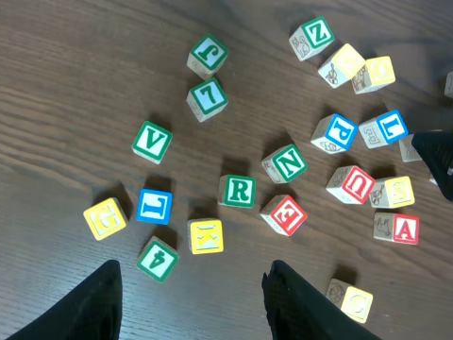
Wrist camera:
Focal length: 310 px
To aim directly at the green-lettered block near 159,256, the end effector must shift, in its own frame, down.
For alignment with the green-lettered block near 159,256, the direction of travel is left.
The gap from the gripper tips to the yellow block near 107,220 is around 202 millimeters.
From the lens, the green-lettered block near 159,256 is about 284 millimeters away.
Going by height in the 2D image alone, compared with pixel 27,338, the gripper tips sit higher.
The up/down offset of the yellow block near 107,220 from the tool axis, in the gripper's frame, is 93 millimeters down.
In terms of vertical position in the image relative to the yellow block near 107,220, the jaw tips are further down.
